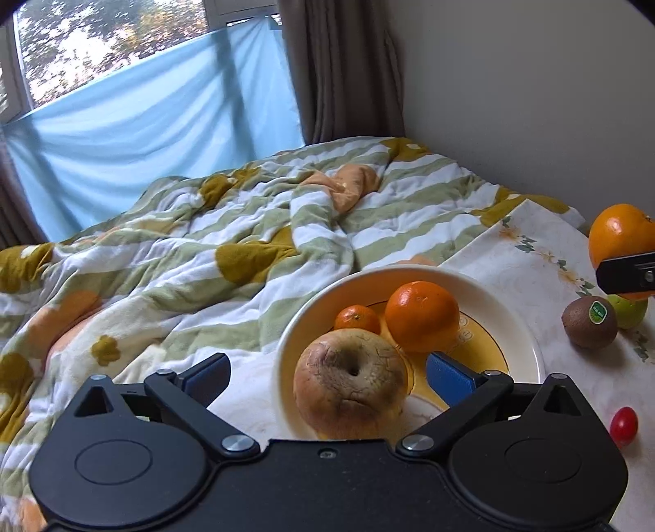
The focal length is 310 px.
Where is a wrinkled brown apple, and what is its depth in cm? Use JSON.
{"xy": [351, 375], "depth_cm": 16.1}
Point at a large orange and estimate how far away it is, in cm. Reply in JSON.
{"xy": [421, 313], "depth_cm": 20.7}
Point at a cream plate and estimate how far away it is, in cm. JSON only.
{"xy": [494, 339], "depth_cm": 22.0}
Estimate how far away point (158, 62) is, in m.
0.822
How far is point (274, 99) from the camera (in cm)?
116.1
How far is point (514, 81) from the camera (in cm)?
60.8
